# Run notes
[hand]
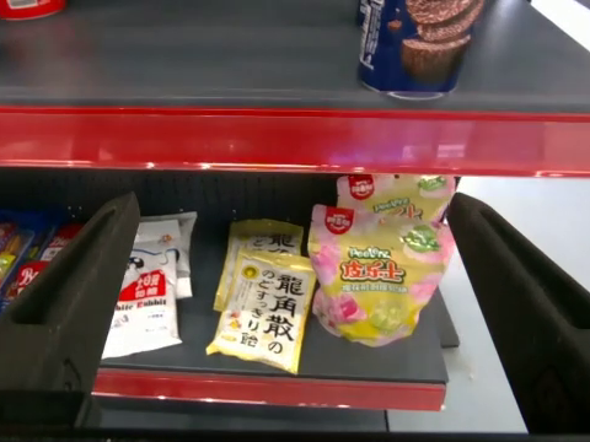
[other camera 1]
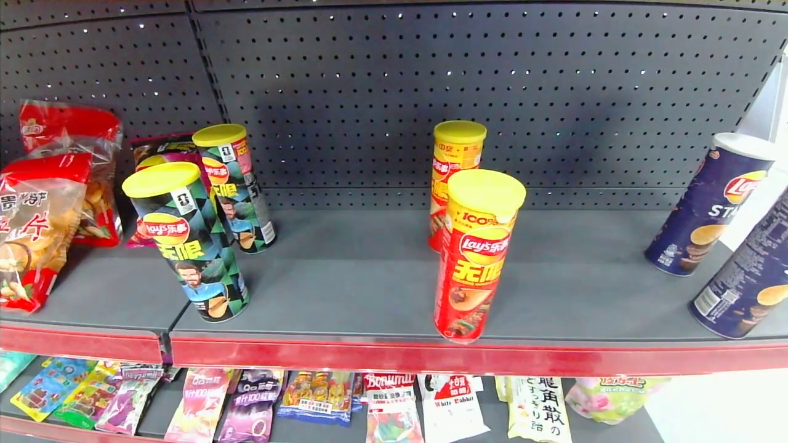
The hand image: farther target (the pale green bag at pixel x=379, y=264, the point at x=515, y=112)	The pale green bag at pixel x=379, y=264
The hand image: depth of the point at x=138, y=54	31.2 centimeters
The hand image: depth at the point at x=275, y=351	57.0 centimeters
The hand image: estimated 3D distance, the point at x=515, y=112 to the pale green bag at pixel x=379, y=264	29.4 centimeters
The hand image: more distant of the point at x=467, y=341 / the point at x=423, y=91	The point at x=467, y=341
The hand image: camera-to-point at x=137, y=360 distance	56.4 centimeters
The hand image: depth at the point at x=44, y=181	69.0 centimeters
